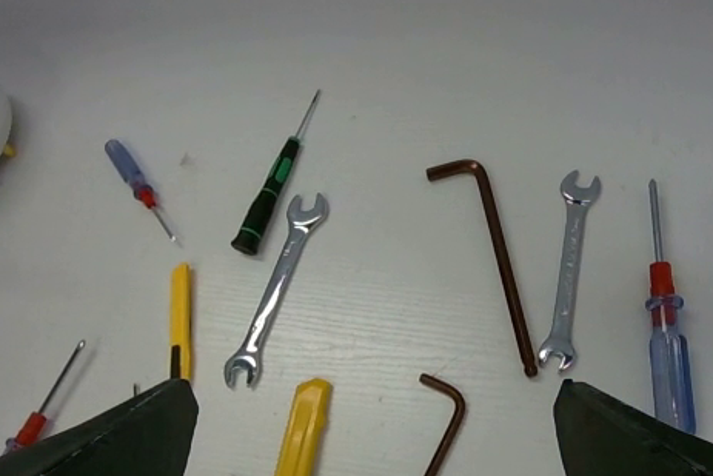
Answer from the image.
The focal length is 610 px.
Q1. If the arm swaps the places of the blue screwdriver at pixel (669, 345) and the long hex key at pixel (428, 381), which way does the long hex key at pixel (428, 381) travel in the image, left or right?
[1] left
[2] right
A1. [2]

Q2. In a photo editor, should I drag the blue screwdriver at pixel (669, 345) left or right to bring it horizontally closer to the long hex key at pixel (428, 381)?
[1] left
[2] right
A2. [1]

